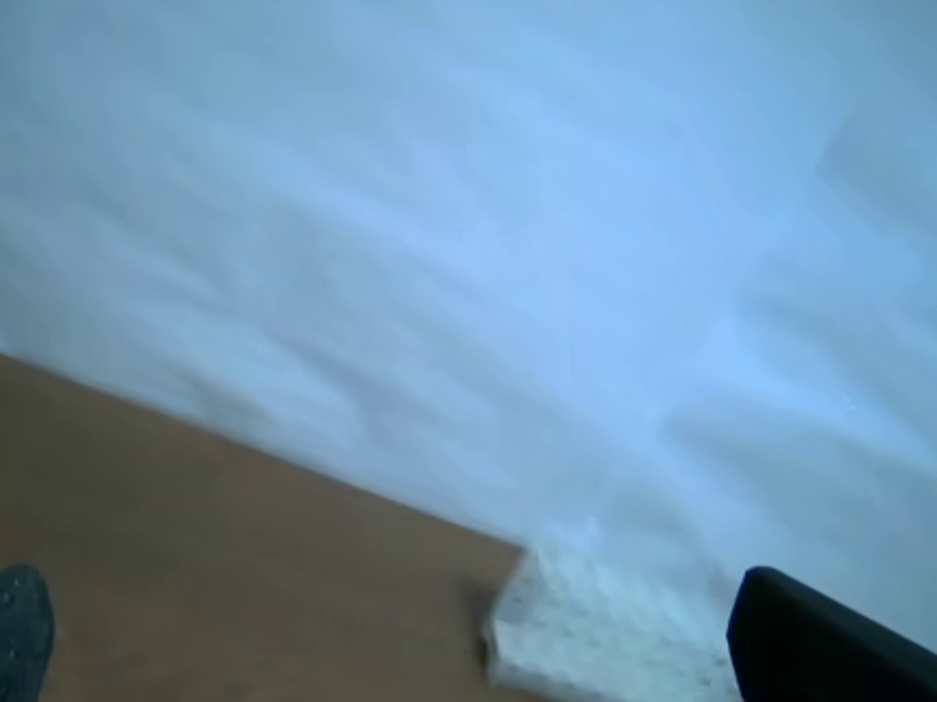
Query: Shift the hand to face the rack seen at (612, 638): how much over and up or down?
(a) left by 13.8 centimeters, down by 31.4 centimeters (b) left by 13.8 centimeters, up by 31.4 centimeters (c) right by 13.8 centimeters, up by 31.4 centimeters (d) right by 13.8 centimeters, down by 31.4 centimeters
Result: (d)
